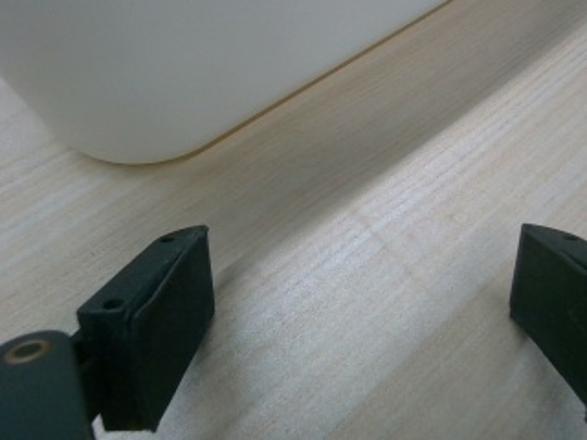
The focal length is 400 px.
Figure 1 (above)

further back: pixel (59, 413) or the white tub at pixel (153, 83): The white tub at pixel (153, 83).
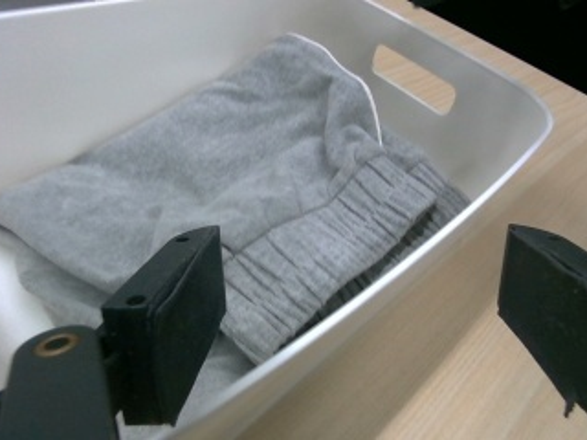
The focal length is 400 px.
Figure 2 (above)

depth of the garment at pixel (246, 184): 22.5 centimeters.
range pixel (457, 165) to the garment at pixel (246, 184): 14.2 centimeters.
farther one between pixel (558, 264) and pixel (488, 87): Pixel (488, 87).
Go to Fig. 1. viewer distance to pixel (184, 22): 9.1 centimeters.
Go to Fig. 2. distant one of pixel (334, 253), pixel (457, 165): Pixel (457, 165).
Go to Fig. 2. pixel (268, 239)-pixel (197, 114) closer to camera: Pixel (268, 239).
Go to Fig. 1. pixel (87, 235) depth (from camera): 11.8 centimeters.
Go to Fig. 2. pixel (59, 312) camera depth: 18.2 centimeters.
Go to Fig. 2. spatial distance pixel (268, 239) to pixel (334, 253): 3.0 centimeters.
